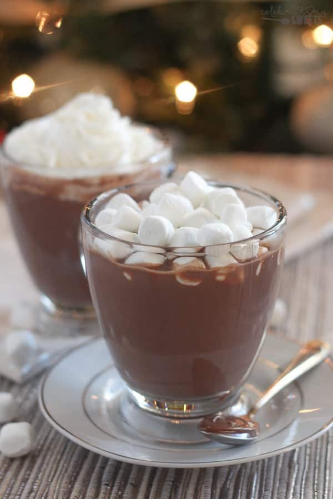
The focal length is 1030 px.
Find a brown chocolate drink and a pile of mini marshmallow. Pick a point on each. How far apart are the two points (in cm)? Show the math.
Brown chocolate drink: at (183, 321), depth ≈ 43.2 cm
Pile of mini marshmallow: at (182, 224), depth ≈ 44.1 cm
Offset in the image plane ≈ 4.1 cm
Depth offset = 44.1 - 43.2 = 0.9 cm
Straight-line distance = √(offset in the image plane² + depth offset²) = √(4.1² + 0.9²) = 4.2 cm
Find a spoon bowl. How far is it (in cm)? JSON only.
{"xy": [230, 428], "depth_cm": 43.6}
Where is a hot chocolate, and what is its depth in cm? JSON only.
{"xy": [184, 289], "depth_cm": 42.5}
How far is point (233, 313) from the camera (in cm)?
43.8
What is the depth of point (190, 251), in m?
0.42
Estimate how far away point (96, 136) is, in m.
0.56
